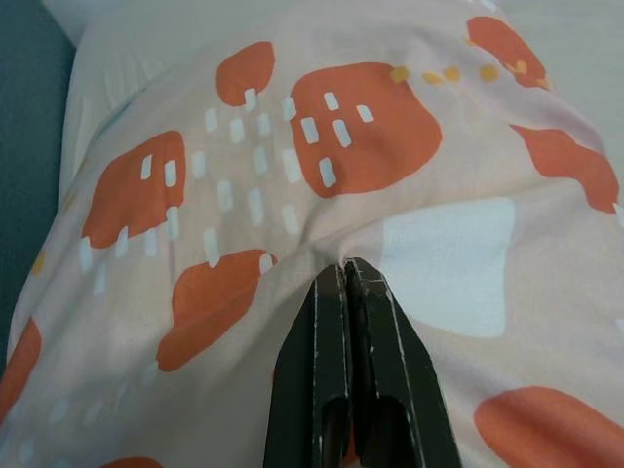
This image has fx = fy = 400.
Prompt: Find the depth of point (433, 64). Roughly is fine.
Response: 168 millimeters.

Prompt: Please report the distance between the lens and point (99, 268). Roughly is fine.
Response: 148 millimeters.

Prompt: what is distance of point (343, 194) to the camera
Roughly is fine.
Response: 137 millimeters.

Prompt: Are the camera and point (15, 79) less than 600 millimeters apart?
Response: Yes.

Prompt: From where this photo was taken, how far away is point (321, 185)? Roughly is fine.
Response: 144 millimeters.

Prompt: Find the depth of point (6, 130). Roughly is fine.
Response: 386 millimeters.

Prompt: Tell me the distance from the camera to point (58, 386). Roughly is fine.
Response: 133 millimeters.

